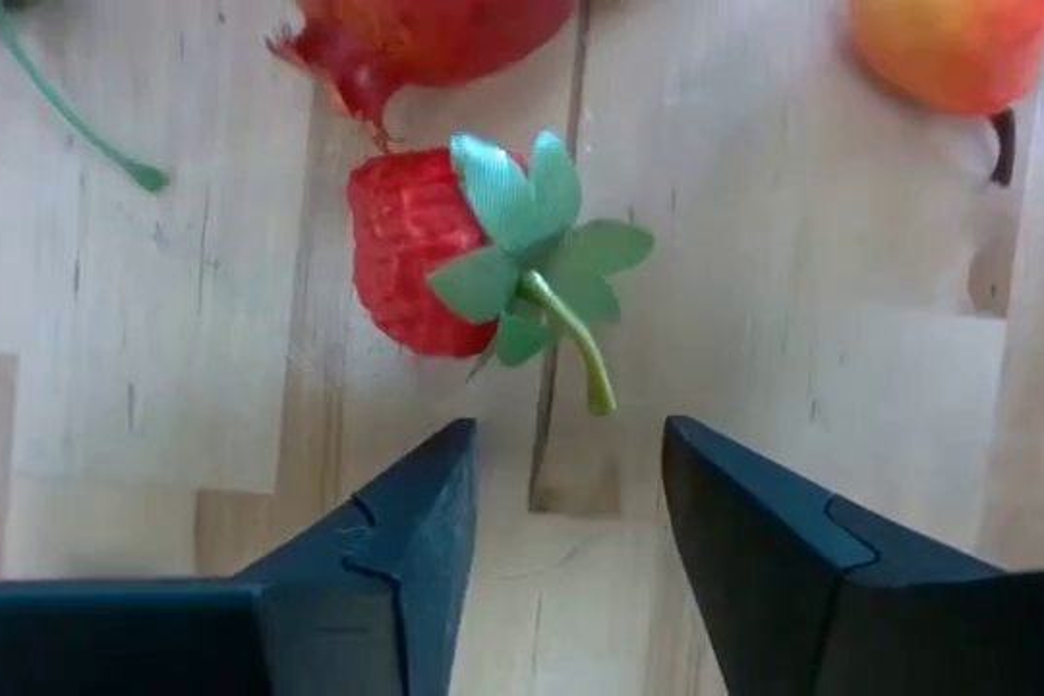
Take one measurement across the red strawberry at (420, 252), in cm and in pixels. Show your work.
Physical size ≈ 2.7 cm
Opposite edges: (411, 153), (430, 353)
Apparent size = √((430 − 411)² + (353 − 153)²) = 201 px
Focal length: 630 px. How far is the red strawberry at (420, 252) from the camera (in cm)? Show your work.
Distance = focal length × physical size / apparent size = 630 × 2.7 / 201 = 8.5 cm
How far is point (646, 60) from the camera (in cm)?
11.0
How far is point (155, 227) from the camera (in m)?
0.104
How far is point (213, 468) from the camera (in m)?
0.107
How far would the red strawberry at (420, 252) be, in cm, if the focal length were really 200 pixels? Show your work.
Distance = focal length × physical size / apparent size = 200 × 2.7 / 201 = 2.7 cm
